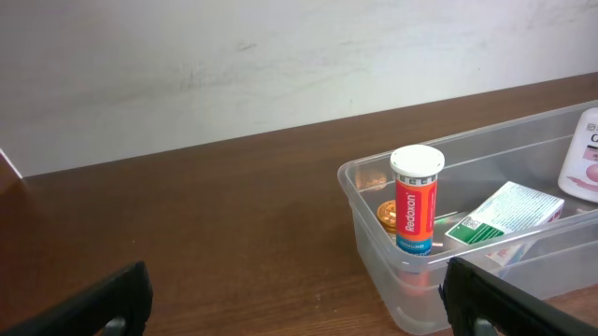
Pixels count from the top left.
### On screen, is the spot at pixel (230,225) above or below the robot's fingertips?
above

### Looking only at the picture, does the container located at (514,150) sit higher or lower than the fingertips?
higher

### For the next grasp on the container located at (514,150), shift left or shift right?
right

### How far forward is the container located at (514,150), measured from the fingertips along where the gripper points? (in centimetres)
22.0

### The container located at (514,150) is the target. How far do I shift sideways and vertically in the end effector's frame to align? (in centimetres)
right: 22.4; down: 4.9

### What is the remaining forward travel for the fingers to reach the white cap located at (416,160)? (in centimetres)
11.7

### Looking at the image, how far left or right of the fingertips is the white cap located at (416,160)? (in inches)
right: 3.1

